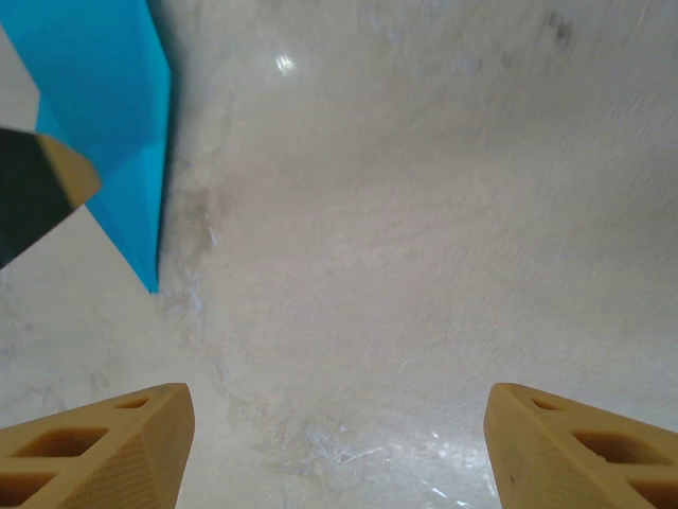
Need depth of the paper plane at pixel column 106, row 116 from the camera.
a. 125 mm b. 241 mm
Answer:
b
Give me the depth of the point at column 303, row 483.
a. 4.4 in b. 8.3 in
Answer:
b
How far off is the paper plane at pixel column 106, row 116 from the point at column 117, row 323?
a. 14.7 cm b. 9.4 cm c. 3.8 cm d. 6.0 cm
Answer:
a
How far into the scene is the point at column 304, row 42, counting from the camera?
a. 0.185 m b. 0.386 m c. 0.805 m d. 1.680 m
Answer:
a
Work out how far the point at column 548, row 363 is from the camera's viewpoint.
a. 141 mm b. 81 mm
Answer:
a
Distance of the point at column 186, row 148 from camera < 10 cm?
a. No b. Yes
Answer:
a
